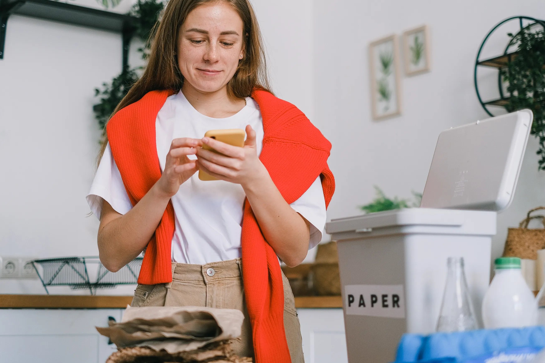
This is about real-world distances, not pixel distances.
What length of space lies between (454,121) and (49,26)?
1.83 metres

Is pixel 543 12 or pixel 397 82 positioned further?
pixel 397 82

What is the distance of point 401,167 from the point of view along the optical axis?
2.90m

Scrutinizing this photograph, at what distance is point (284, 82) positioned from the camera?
3387mm

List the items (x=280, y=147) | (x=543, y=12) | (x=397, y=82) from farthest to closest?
(x=397, y=82) > (x=543, y=12) > (x=280, y=147)

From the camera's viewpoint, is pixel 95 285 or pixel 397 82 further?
pixel 397 82

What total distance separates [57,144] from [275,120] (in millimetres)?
1850

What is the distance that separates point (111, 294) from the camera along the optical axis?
276 cm

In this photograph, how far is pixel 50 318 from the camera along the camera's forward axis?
6.76 feet

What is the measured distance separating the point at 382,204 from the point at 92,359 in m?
1.27

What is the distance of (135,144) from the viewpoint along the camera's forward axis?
1.09 m

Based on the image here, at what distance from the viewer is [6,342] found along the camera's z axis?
1.96 m

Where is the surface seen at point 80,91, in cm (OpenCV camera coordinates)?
(-87, -41, 277)

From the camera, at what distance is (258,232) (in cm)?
102

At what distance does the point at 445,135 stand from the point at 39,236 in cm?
203

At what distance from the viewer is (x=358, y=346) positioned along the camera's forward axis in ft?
3.14

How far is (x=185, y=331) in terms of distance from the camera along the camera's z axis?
715 mm

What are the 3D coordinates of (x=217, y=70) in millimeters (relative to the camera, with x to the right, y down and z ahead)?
(-97, -195, 1078)

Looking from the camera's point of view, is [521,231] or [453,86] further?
[453,86]

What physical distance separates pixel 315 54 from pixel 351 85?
0.38 m

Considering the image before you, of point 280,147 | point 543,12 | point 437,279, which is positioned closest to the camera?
point 437,279

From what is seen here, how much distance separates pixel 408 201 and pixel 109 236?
6.41 feet

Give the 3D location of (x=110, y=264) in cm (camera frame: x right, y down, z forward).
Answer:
(-28, 14, 107)
